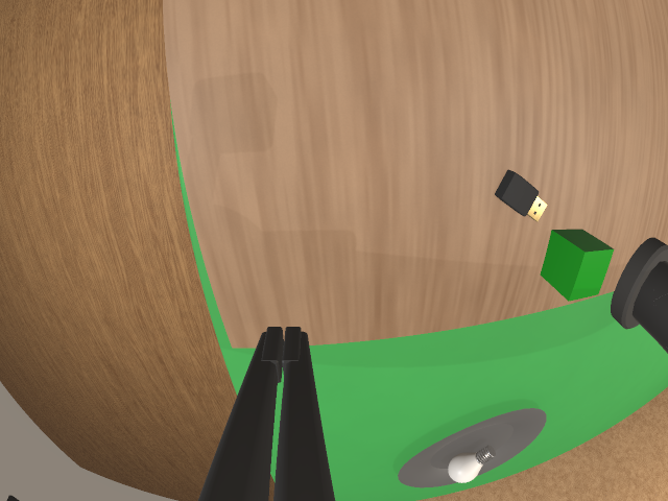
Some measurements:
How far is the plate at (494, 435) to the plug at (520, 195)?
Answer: It comes to 274 mm.
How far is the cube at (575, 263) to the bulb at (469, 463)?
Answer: It comes to 242 mm.
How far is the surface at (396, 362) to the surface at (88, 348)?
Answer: It comes to 2153 mm.
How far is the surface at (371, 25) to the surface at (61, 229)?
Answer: It comes to 1716 mm.
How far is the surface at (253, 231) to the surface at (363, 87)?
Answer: It comes to 86 mm.
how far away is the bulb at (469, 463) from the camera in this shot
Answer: 235 mm from the camera.
